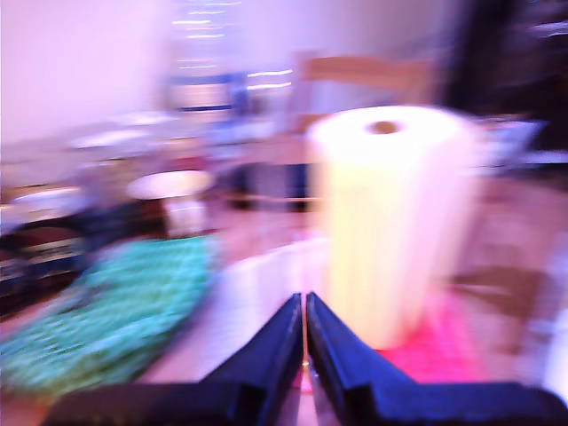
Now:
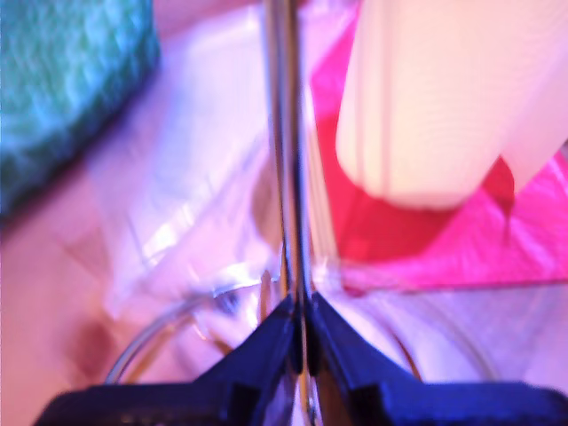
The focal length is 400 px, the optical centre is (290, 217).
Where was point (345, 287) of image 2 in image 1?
hidden
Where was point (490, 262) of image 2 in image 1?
[414, 374]
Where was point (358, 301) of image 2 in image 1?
hidden
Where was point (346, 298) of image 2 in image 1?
hidden
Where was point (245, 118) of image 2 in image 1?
[267, 300]
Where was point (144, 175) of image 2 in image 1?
[211, 337]
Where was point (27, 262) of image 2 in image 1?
hidden
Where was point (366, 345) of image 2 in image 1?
on the gripper
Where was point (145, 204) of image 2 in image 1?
[213, 354]
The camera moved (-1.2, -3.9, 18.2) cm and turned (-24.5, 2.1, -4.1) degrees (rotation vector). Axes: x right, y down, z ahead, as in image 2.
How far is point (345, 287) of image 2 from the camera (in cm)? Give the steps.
Match in image 1: hidden, so can't triangulate
Estimated depth ≈ 20.1 cm
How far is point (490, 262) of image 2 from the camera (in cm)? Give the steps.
Match in image 1: (414, 374)
Lens distortion: small
With the camera's turn undone = (414, 374) rotated by (24.5, -2.1, 4.1) degrees = (385, 202)
Parallax in x = 385 - 490 = -105 px
Pixels from centre = 385 - 290 = 95 px
Depth = (focal length * move right - pixels from centre * move ahead) / parallax = (400 * (-1.2) - 95 * 18.2) / (-105) = (-480 - 1729) / (-105) = -2209 / (-105) = 21.0 cm
